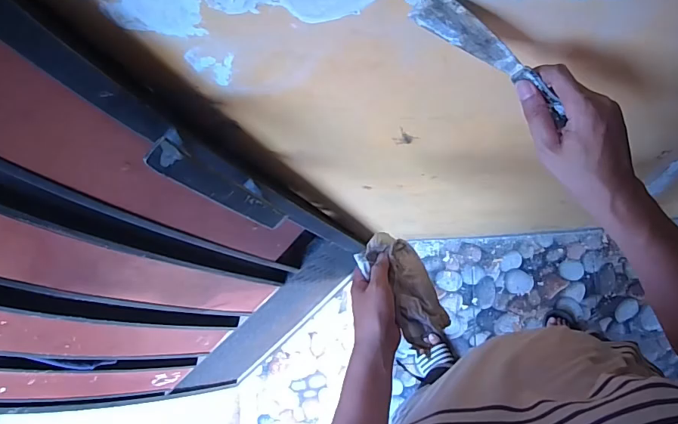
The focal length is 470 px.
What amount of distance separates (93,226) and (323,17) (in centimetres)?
39.6

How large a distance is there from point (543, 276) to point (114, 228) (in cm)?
124.5

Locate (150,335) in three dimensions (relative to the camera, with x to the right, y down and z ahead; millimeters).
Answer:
(-388, 263, 882)

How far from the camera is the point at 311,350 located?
5.374ft

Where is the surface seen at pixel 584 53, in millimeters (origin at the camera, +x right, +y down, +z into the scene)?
(243, -152, 396)

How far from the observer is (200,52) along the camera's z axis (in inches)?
17.69

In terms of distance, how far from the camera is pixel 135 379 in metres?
0.993

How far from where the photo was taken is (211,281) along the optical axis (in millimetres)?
882

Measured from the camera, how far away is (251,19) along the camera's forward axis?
0.388m

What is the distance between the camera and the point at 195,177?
1.723ft

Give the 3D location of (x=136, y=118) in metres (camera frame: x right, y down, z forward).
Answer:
(-0.217, -0.092, 0.456)

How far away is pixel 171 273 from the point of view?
2.474 feet

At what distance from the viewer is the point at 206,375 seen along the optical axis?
1294 mm

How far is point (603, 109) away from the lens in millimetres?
327
